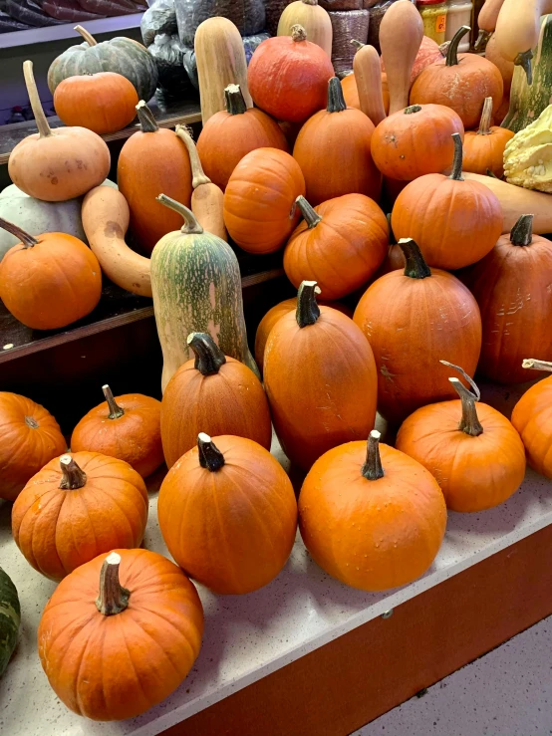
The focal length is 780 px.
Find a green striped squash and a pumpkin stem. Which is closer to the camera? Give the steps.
Green striped squash: pixel (196, 294), depth ~ 112.4 cm
Pumpkin stem: pixel (35, 101), depth ~ 126.0 cm
Depths: 112.4 < 126.0
Closer to the camera: green striped squash
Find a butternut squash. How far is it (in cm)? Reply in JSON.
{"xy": [112, 240], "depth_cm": 127.7}
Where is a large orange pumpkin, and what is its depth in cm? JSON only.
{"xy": [318, 378], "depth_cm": 100.4}
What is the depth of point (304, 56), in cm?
131.6
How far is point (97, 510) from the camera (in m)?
0.962
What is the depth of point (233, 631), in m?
0.961
